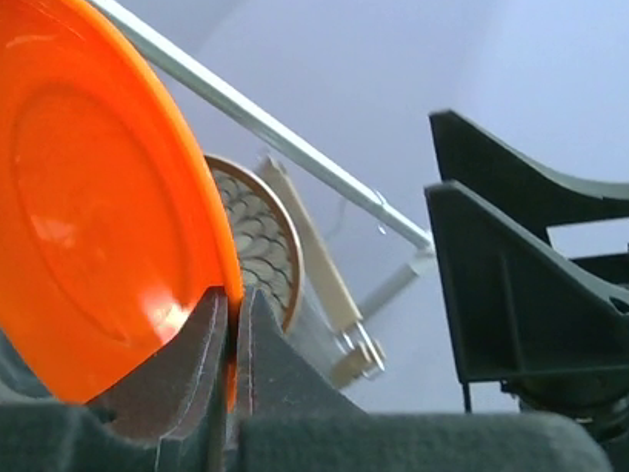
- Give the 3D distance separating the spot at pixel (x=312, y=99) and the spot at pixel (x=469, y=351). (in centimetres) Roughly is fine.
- 69 cm
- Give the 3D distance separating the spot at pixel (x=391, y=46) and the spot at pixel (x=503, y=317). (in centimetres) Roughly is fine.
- 67 cm
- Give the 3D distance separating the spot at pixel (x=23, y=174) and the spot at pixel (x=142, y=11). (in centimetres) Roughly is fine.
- 68 cm
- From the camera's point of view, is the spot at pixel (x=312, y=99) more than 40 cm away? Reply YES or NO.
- YES
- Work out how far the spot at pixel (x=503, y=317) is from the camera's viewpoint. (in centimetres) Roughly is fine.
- 25 cm
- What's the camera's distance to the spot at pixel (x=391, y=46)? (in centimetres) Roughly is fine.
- 85 cm
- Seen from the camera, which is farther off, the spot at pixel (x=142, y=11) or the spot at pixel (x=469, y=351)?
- the spot at pixel (x=142, y=11)
